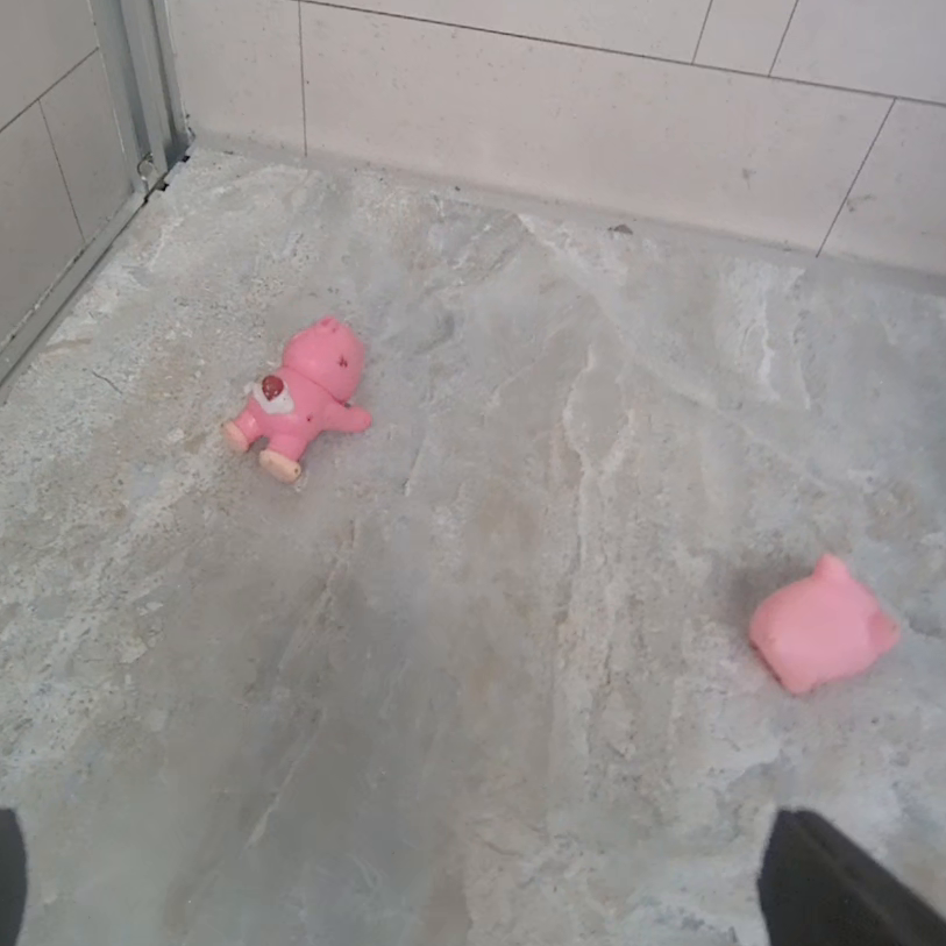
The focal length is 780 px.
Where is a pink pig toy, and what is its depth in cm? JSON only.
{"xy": [300, 402], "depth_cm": 30.5}
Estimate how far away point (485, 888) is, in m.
0.222
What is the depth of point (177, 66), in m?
0.460
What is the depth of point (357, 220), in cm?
42.0
